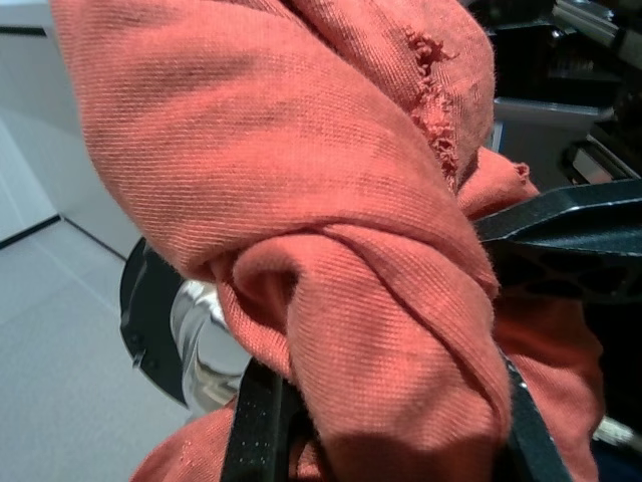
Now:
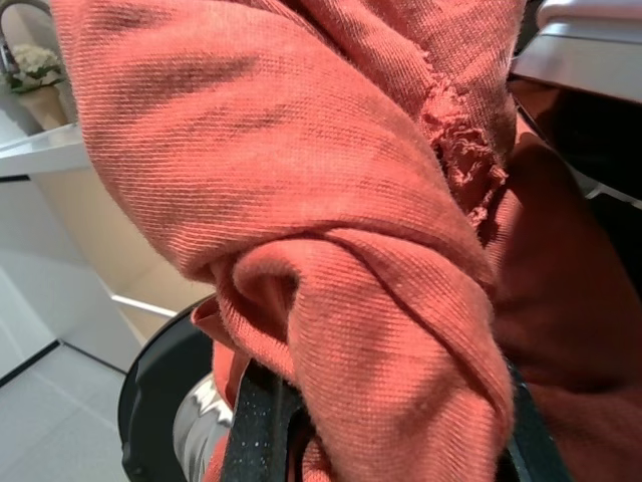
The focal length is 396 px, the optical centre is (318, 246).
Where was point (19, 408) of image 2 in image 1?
[19, 271]
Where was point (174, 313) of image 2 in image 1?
hidden
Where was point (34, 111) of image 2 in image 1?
out of view
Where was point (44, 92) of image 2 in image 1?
out of view
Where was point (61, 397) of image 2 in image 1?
[59, 268]
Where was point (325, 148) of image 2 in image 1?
moved
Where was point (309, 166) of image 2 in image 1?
moved
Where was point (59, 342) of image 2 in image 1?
[60, 217]
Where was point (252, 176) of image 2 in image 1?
moved
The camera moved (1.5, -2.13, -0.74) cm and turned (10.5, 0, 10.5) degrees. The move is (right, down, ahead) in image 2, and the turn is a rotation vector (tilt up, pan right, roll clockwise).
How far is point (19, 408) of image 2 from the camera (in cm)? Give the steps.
In image 1: (19, 271)
Lens distortion: small
Corrected for the turn = (19, 271) rotated by (-10.5, 0, -10.5) degrees = (23, 402)
Shift in y = 402 - 408 = -6 px, too small to triangulate
Estimated depth ≈ 113.0 cm
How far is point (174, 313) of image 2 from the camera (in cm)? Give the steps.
In image 1: hidden, so can't triangulate
Estimated depth ≈ 78.2 cm
